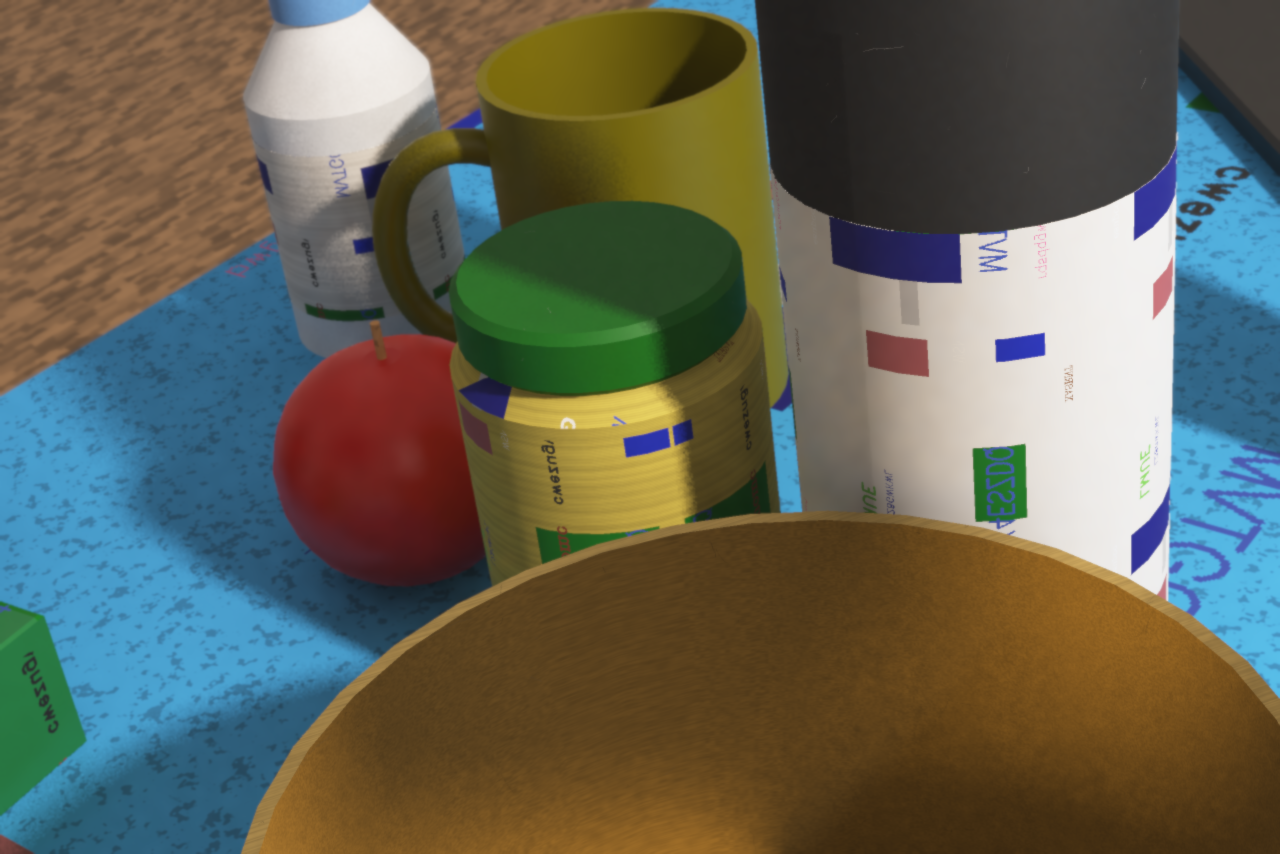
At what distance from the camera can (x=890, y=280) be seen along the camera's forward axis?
370mm

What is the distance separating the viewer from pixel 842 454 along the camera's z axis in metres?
0.401

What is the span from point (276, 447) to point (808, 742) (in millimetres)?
182

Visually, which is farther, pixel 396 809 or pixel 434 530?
pixel 434 530

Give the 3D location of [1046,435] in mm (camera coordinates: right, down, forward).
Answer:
(75, 2, 383)

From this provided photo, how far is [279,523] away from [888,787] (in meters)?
0.229

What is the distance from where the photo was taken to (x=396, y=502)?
0.513 m

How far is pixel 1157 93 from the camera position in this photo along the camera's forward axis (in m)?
0.362

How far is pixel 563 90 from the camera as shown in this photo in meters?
0.607

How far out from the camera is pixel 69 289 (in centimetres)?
226.4

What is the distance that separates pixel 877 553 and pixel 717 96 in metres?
0.192

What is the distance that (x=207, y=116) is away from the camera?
8.658ft

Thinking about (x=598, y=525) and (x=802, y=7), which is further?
(x=598, y=525)

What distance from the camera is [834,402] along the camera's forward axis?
0.396m

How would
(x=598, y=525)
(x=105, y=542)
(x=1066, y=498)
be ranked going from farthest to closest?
(x=105, y=542) → (x=598, y=525) → (x=1066, y=498)

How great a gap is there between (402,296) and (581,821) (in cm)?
22.3

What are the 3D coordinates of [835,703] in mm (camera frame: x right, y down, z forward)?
(39, 55, 410)

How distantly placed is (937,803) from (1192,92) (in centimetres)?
41.4

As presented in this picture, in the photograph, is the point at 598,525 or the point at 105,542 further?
the point at 105,542

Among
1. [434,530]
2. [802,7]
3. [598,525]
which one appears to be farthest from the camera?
[434,530]

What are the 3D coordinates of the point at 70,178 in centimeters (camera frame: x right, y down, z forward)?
(-69.5, -30.3, 252.3)

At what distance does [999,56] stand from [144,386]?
1.271 ft

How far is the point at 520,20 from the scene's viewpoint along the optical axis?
2795 millimetres
